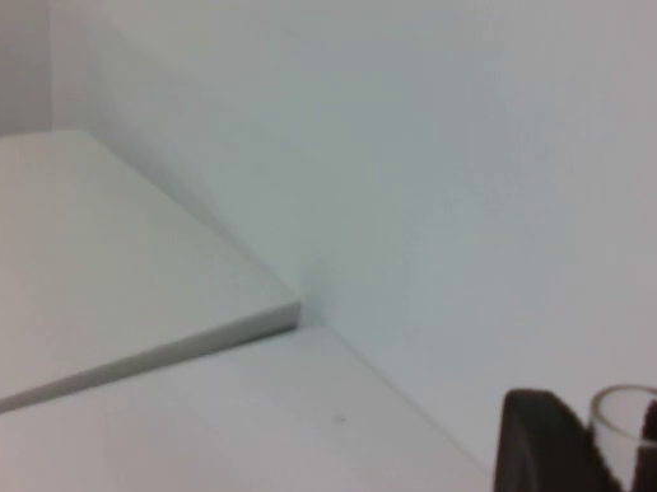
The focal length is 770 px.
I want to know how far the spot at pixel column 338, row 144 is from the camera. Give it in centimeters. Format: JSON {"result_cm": 51.1}
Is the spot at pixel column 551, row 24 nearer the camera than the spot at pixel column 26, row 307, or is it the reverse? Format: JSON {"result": "spot at pixel column 551, row 24"}
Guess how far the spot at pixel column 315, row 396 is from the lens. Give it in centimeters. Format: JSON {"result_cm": 50.2}
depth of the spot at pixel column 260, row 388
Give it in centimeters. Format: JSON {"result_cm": 50.1}
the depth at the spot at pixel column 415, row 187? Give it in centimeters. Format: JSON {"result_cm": 46.4}
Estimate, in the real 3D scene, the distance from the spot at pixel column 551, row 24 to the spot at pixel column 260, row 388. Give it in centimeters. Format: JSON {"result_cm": 28.1}
